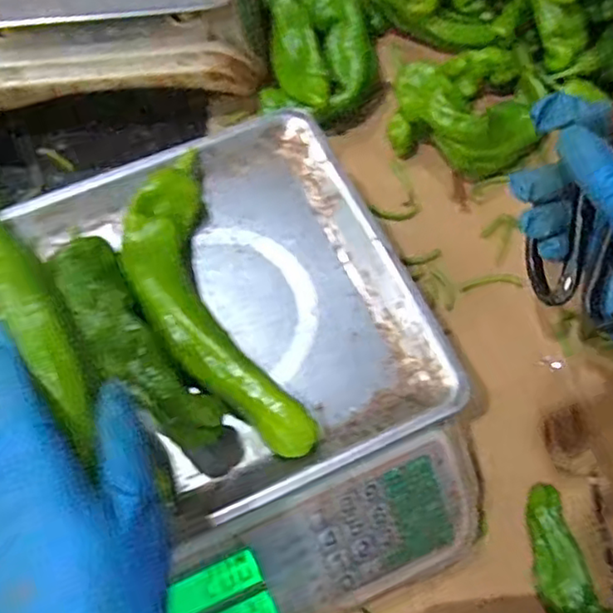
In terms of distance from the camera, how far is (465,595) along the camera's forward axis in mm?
439

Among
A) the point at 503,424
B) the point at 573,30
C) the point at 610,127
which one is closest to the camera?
the point at 610,127

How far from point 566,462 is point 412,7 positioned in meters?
0.417

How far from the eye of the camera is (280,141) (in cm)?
45.8

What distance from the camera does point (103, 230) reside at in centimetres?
43.5

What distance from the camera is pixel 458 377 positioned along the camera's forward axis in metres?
0.378

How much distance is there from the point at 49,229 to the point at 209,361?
0.497ft

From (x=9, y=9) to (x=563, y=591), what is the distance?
1.938 feet

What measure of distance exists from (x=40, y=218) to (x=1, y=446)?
0.695ft

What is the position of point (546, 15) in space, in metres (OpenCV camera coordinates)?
(0.208, -0.251, 0.561)

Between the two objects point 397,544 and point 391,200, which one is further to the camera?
point 391,200

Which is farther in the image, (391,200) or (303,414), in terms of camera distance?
(391,200)

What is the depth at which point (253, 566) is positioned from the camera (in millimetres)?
394

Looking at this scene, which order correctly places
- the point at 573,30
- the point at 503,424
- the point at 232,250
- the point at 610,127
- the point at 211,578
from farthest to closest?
the point at 573,30 > the point at 503,424 > the point at 232,250 > the point at 211,578 > the point at 610,127

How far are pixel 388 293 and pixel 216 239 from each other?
0.120m

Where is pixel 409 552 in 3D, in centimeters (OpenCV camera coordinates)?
(6.6, 15.8, 41.7)

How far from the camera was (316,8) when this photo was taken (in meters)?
0.601

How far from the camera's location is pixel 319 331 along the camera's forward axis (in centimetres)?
41.0

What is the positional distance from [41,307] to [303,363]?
16.3 cm

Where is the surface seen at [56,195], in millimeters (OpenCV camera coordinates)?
(-174, -77, 453)

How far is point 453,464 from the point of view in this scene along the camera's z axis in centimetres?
41.6

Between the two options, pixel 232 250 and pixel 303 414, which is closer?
pixel 303 414

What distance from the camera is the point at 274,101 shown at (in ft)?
1.904
